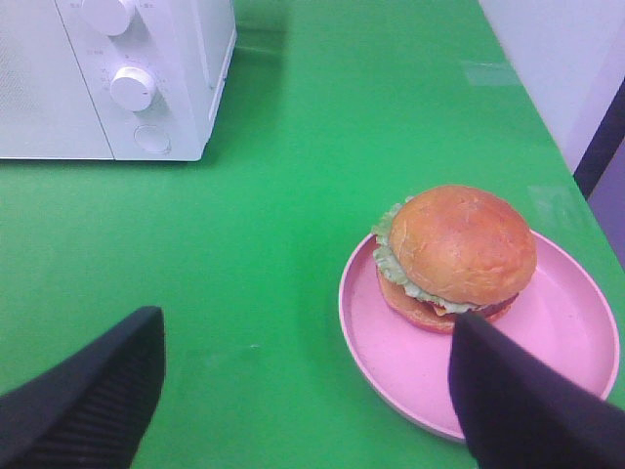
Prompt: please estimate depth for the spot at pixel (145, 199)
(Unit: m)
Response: about 0.493 m

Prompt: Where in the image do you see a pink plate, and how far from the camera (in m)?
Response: (566, 323), 0.396 m

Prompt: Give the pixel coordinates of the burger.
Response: (456, 256)

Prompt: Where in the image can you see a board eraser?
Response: can't see any board eraser

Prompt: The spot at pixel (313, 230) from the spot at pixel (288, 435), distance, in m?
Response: about 0.189 m

